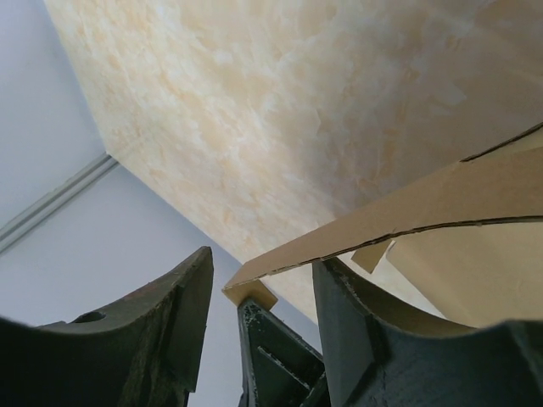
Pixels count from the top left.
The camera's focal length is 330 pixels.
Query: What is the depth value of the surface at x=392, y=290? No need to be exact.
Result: roughly 389 mm
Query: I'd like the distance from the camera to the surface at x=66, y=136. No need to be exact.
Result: roughly 615 mm
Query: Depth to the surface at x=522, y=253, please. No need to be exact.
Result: roughly 239 mm
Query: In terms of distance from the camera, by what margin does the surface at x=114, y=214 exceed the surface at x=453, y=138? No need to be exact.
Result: roughly 504 mm
